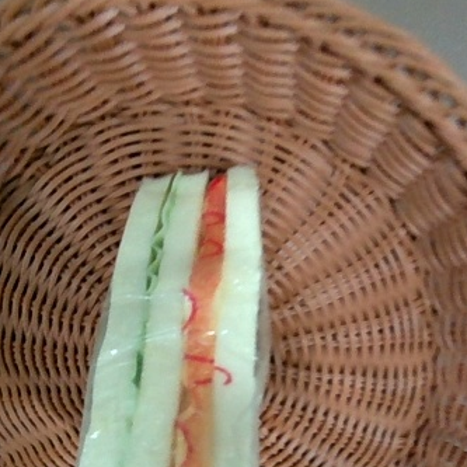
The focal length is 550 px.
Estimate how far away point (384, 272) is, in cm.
23.3
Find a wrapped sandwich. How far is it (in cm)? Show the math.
Position in the image: (177, 403)
Edges: (87, 398), (259, 409)
Size in pixels = √((259 − 87)² + (409 − 398)²) = 172 px
True size ≈ 5.1 cm
Depth = focal length × true size ÷ size in pixels = 550 × 5.1 ÷ 172 = 16.3 cm
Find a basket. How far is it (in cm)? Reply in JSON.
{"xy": [428, 305], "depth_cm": 23.9}
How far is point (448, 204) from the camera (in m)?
0.20
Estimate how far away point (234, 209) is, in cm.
19.4
